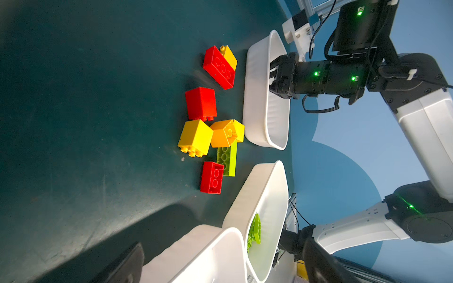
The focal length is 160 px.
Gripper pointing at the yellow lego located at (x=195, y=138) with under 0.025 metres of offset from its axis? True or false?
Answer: false
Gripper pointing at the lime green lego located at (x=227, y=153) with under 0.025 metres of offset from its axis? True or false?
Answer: false
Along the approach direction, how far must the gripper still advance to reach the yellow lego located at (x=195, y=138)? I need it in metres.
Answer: 0.140 metres
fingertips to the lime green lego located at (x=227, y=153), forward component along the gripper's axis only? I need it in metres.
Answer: 0.195 metres
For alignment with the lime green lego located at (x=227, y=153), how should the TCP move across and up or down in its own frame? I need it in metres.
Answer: right 0.010 metres, then down 0.041 metres
